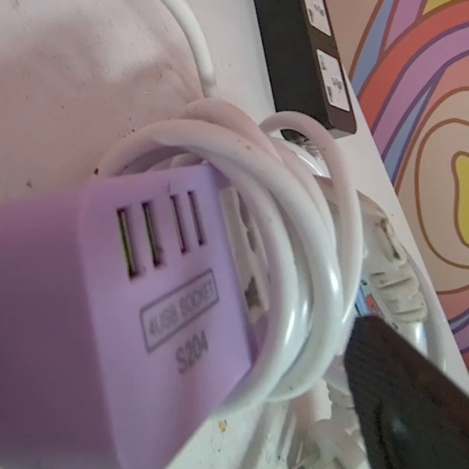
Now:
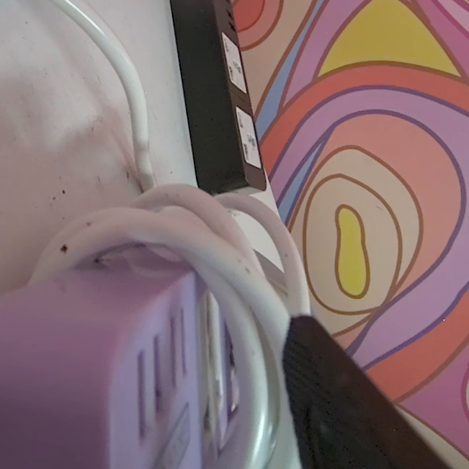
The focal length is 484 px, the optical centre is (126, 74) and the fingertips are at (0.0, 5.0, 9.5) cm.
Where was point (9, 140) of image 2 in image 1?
[78, 83]
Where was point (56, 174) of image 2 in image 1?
[123, 110]
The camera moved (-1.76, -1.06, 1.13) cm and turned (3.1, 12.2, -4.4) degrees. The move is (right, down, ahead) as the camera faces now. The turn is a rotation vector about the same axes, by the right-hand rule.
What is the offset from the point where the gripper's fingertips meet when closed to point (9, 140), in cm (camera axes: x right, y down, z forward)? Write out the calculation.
Same point in image 1: (78, 83)
Lens distortion: small
With the camera's turn undone = (78, 83) rotated by (-3.1, -12.2, 4.4) degrees = (-32, 102)
Shift in x = -32 − 9 = -41 px
Pixels from centre = -32 − 126 = -158 px
Depth = (focal length × move right − pixels from centre × move ahead) ÷ shift = (484 × (-1.76) − (-158) × 1.13) ÷ (-41) = (-851.84 − (-178.54)) ÷ (-41) = -673.3 ÷ (-41) = 16.4 cm
Right of the camera = (x − centre x) × depth ÷ focal length = (9 − 126) × 16.4 ÷ 484 = -4.0 cm
Down from the camera = (y − centre y) × depth ÷ focal length = (140 − 74) × 16.4 ÷ 484 = 2.2 cm
From the fingertips = (right, down, depth) − fingertips = (-4.0, 2.2, 16.4) − (0.0, 5.0, 9.5) = (-4.0, -2.8, 6.9) cm
Would the fingertips close on that exact spot? no
